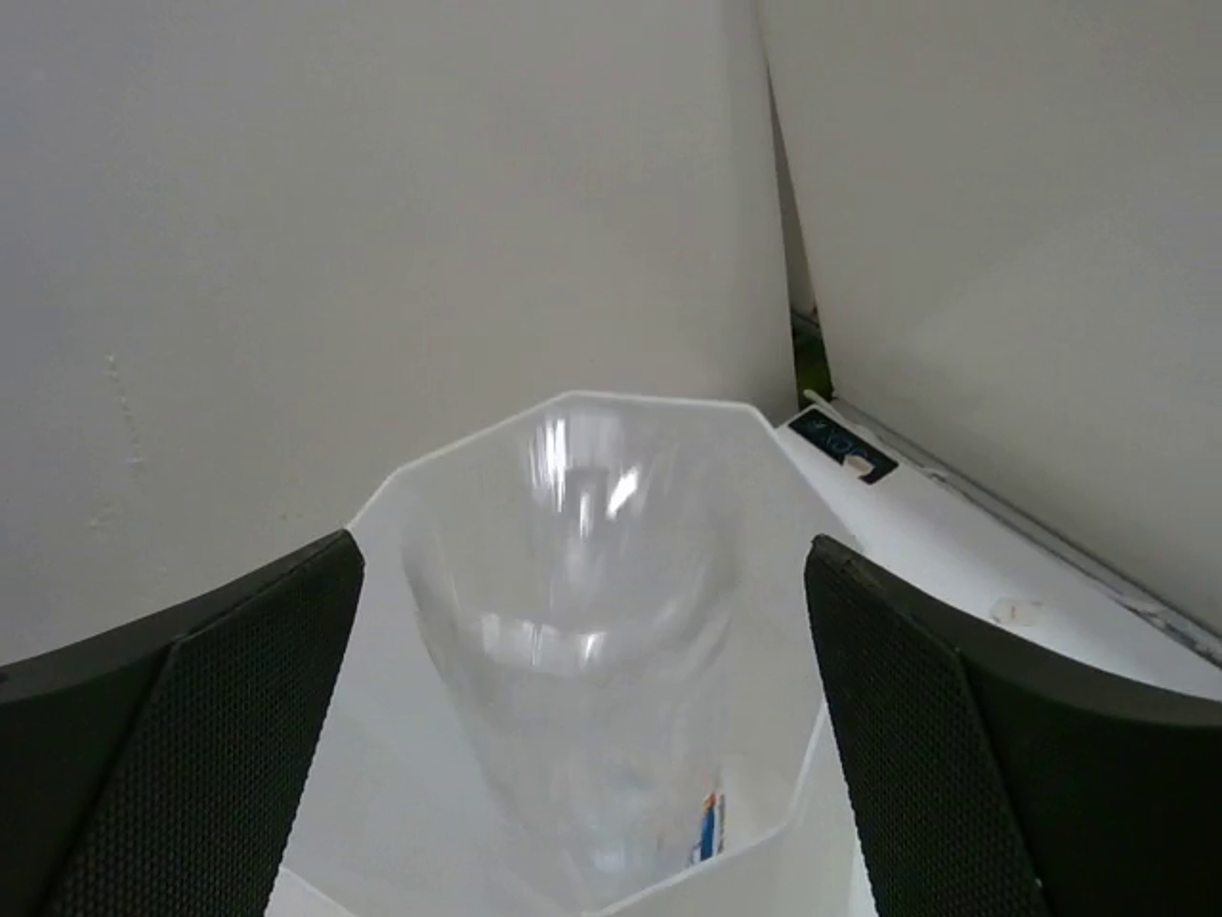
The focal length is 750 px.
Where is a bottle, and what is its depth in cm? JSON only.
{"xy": [575, 602], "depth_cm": 38.4}
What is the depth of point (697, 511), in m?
0.33
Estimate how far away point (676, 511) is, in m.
0.34
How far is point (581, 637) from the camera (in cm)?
39.3
